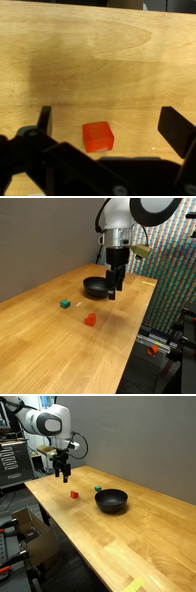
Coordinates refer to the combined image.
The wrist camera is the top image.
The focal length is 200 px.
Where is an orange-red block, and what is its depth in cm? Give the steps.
Pixel: (98, 136)
Endpoints: (82, 138), (113, 135)
Apparent size = √((113 − 82)² + (138 − 135)²) = 31 px
Physical size ≈ 4.3 cm
Depth = focal length × physical size / apparent size = 200 × 4.3 / 31 = 27.7 cm
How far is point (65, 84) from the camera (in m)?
0.298
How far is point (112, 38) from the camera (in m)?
0.290
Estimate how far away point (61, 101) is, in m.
0.302
